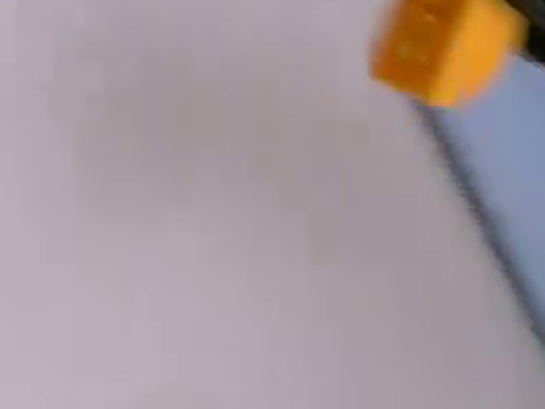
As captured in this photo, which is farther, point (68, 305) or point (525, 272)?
point (525, 272)

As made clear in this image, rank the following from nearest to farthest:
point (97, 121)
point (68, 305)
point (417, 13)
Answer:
point (417, 13) < point (68, 305) < point (97, 121)

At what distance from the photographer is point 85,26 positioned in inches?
13.55

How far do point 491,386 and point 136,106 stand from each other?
29.6cm

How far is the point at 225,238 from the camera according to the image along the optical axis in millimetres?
360

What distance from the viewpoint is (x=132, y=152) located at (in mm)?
337

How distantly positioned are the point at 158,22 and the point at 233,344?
0.575 feet

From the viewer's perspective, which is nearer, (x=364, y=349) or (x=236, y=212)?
(x=236, y=212)

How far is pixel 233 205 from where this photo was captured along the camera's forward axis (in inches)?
14.64

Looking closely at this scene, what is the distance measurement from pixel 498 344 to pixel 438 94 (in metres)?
0.36

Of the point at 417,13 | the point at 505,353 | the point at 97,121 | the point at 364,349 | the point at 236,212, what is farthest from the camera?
the point at 505,353

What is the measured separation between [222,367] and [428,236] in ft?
0.70

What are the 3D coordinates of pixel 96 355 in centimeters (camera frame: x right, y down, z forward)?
(-7.1, 6.0, 28.7)

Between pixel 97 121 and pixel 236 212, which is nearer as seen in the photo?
pixel 97 121

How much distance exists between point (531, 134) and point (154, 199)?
442 millimetres

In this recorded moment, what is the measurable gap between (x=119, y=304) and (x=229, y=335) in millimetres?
60

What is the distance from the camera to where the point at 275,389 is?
0.35m

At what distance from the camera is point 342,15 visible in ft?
1.71

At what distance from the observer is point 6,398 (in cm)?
25.7

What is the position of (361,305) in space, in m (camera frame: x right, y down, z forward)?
(0.050, 0.057, 0.416)

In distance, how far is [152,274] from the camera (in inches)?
12.63

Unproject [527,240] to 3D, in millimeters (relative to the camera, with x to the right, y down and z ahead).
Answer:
(199, 27, 571)

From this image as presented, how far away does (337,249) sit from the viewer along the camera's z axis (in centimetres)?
41.9
